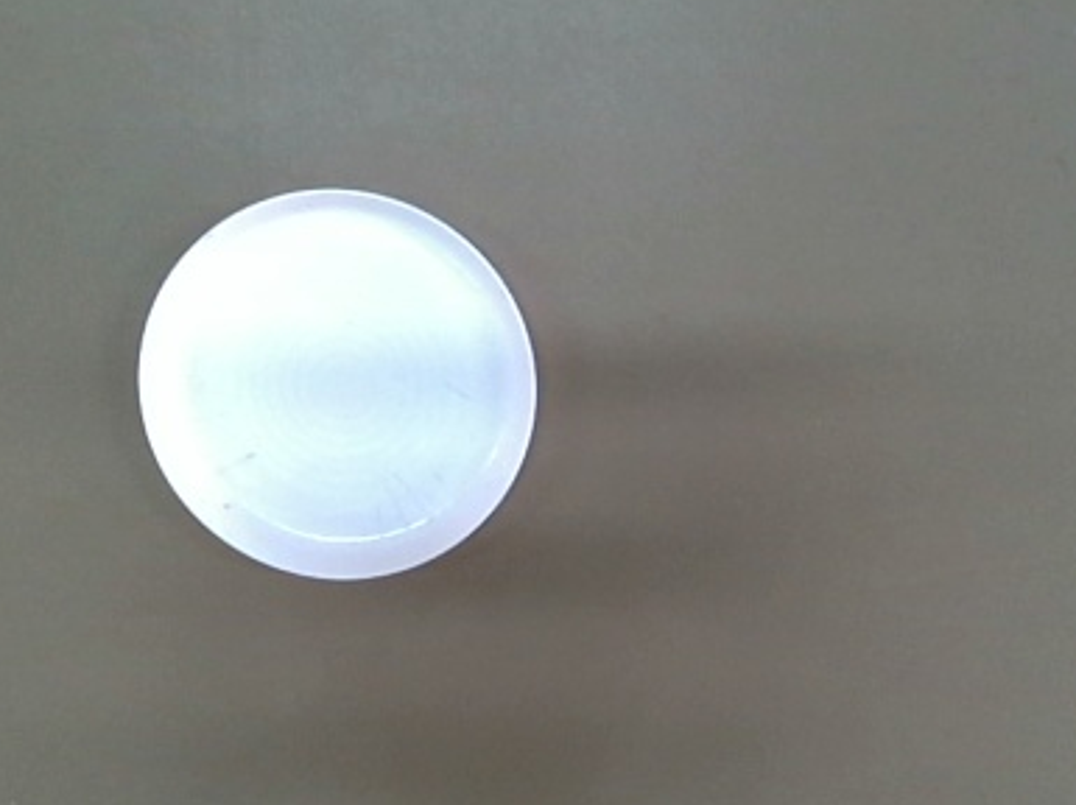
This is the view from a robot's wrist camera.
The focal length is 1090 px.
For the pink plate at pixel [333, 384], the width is 18.7 centimeters.
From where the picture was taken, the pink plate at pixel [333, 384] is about 52.1 centimeters away.
